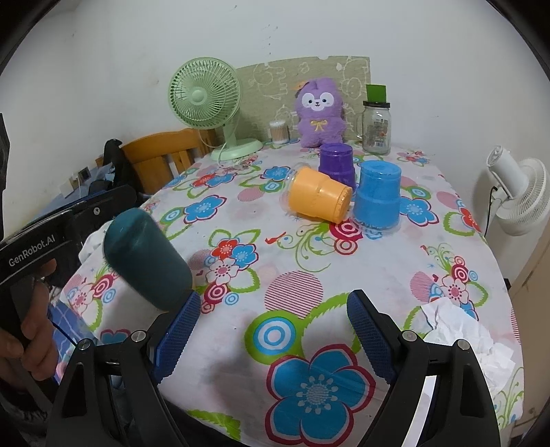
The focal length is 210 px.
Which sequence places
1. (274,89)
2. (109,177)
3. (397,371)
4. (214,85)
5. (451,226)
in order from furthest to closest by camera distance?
1. (109,177)
2. (274,89)
3. (214,85)
4. (451,226)
5. (397,371)

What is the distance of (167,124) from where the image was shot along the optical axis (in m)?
0.74

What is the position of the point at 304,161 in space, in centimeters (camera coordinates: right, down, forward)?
(7.6, -17.9, 48.9)

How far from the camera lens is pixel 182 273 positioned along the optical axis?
19.9 centimetres

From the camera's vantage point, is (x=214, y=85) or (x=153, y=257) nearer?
(x=153, y=257)

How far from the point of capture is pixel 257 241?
282mm

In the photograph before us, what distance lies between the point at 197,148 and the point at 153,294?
28.39 inches

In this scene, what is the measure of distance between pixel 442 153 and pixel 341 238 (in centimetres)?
60.4

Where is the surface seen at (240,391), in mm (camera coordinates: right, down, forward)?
(-27, 127, 137)

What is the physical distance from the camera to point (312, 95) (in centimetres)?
49.9

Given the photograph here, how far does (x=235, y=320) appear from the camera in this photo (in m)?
0.19

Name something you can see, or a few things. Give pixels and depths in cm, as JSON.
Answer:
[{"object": "flowered tablecloth", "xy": [309, 261], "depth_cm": 23.9}, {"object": "teal cup", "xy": [148, 261], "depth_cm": 15.8}]

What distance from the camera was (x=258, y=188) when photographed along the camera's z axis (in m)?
0.40

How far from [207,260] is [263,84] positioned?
0.61 metres

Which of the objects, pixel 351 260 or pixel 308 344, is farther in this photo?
pixel 351 260

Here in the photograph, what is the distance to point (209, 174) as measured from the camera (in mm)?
523

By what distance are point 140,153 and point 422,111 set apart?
3.903 ft

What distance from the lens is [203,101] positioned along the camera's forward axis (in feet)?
1.48
